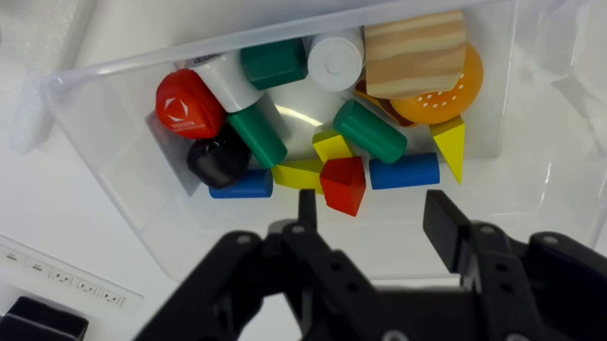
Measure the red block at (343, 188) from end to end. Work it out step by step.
Real span ≈ 4.9 cm
Edges: (340, 158), (346, 213)
Span in the image = √((346 − 340)² + (213 − 158)²) = 55 px
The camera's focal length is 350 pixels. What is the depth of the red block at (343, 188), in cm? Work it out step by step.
Depth = focal length × real span / span in the image = 350 × 4.9 / 55 = 31.2 cm
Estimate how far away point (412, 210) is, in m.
0.349
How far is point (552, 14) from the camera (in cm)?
24.1
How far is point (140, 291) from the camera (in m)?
0.527
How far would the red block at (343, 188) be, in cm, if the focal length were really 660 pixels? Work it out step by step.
Depth = focal length × real span / span in the image = 660 × 4.9 / 55 = 58.8 cm
